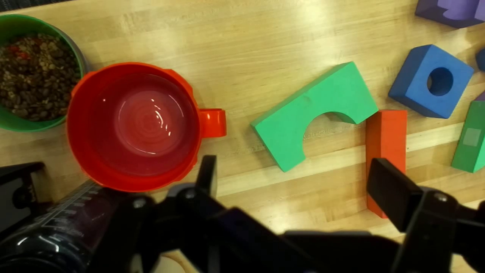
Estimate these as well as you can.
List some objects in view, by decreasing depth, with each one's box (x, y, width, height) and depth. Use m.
- blue block with hole: [389, 45, 85, 74]; 0.403 m
- red rectangular block: [366, 110, 41, 108]; 0.369 m
- red plastic cup: [67, 63, 159, 129]; 0.356 m
- green arch block: [251, 62, 127, 110]; 0.356 m
- green bowl: [0, 14, 89, 118]; 0.300 m
- black cylindrical container: [0, 181, 130, 92]; 0.224 m

